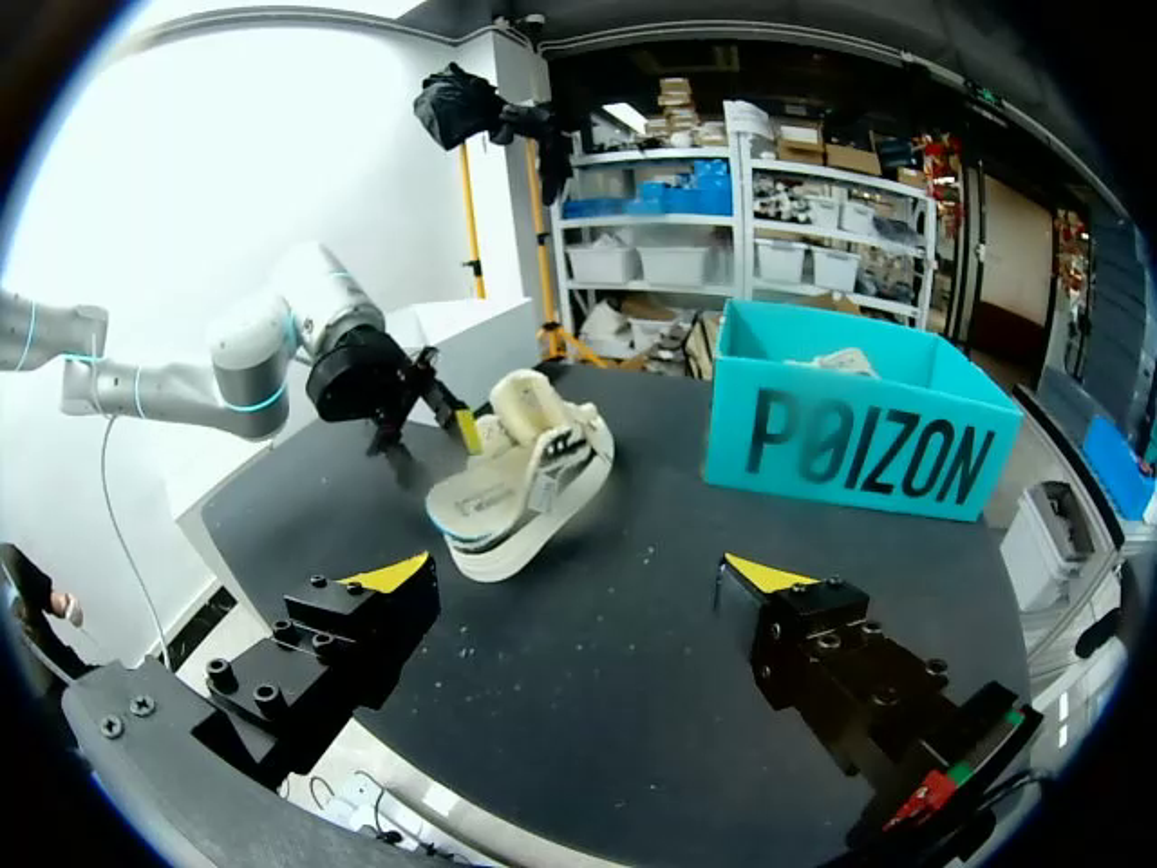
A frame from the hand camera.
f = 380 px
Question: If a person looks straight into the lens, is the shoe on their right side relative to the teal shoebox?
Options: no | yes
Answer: yes

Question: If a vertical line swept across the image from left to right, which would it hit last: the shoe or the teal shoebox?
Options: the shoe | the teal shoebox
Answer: the teal shoebox

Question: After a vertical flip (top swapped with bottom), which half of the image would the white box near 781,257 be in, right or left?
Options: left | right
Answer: right

